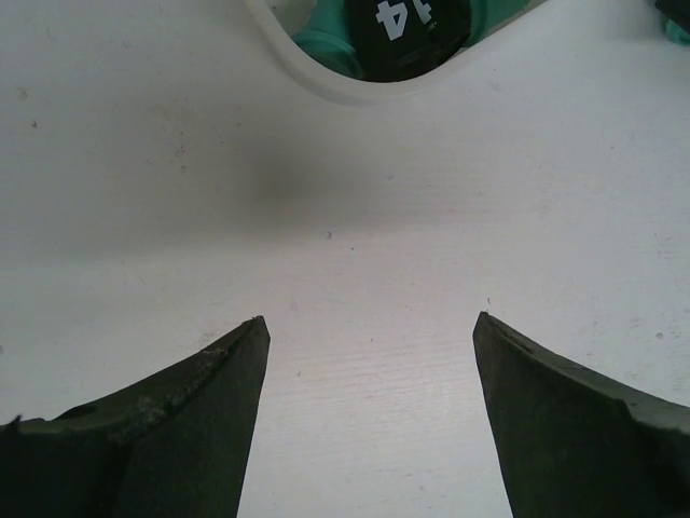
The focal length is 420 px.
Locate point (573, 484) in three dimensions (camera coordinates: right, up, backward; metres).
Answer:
(0.043, -0.043, -0.080)

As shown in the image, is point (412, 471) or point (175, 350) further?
point (412, 471)

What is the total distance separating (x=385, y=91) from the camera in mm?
159

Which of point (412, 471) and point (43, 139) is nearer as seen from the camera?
point (43, 139)

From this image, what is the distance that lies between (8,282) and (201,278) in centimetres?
9.1

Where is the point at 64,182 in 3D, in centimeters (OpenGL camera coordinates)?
(-13.7, 3.8, -20.3)

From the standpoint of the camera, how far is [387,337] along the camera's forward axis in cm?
23.8

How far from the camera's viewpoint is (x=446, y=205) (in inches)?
9.21

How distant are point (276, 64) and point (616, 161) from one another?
20.2 cm

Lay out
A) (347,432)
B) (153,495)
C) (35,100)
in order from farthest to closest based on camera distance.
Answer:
(347,432)
(35,100)
(153,495)

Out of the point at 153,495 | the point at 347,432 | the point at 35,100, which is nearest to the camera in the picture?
the point at 153,495

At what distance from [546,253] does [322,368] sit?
0.146 m

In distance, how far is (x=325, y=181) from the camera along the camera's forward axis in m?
0.222

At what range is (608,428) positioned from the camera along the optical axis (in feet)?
0.231

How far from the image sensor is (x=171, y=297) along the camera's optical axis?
21.7 centimetres

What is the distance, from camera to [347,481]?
246 mm

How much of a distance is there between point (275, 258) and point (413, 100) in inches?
4.37

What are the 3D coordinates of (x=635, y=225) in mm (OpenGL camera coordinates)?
(176, 22, -255)

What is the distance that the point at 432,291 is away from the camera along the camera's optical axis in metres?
0.239

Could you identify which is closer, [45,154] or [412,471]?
[45,154]

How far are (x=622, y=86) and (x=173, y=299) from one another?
27.8 cm

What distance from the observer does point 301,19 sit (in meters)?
0.207
